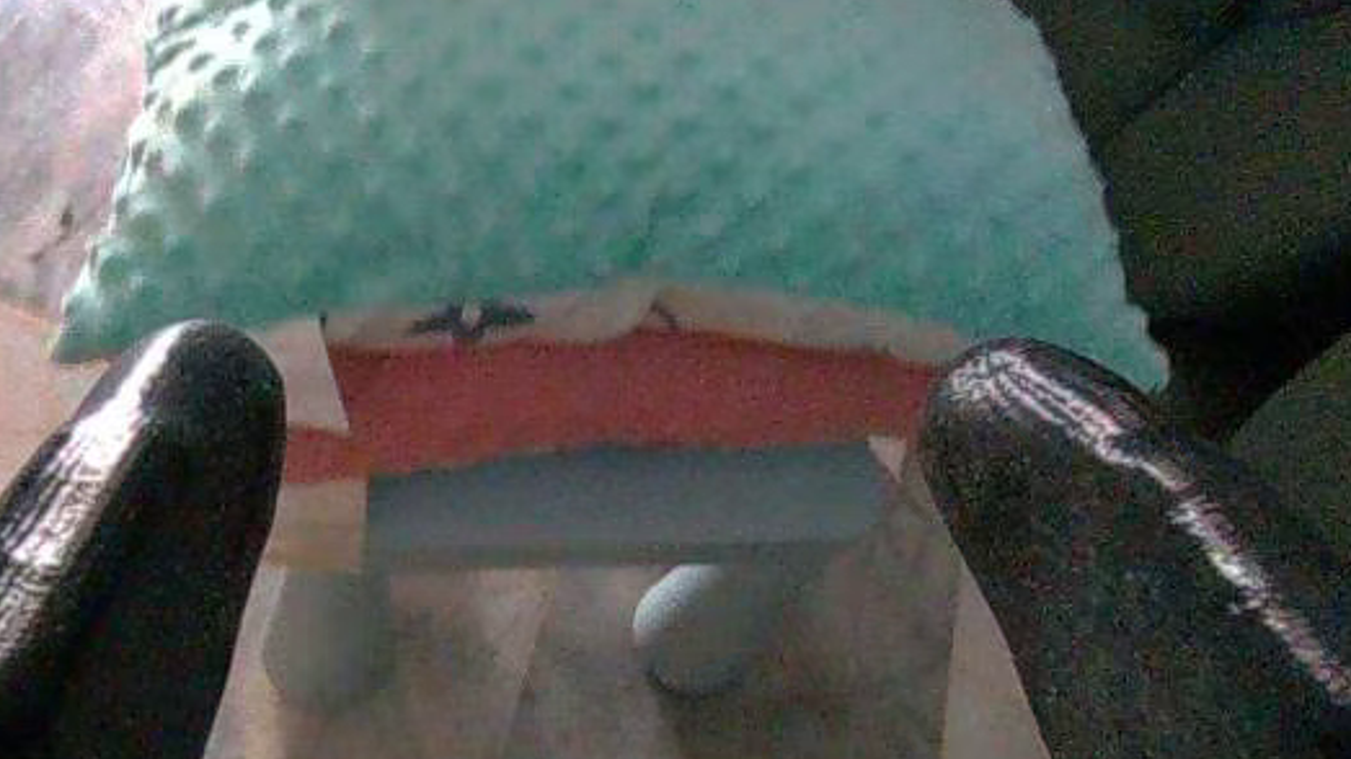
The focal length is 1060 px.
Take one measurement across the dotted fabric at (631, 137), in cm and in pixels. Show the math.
Physical span ≈ 38.5 cm
Opposite edges: (135, 126), (1083, 148)
Span in the image = sqrt((1083 - 135)^2 + (148 - 126)^2) = 948 px
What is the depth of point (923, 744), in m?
0.80
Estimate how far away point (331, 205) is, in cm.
37.3
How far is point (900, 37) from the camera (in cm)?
44.2
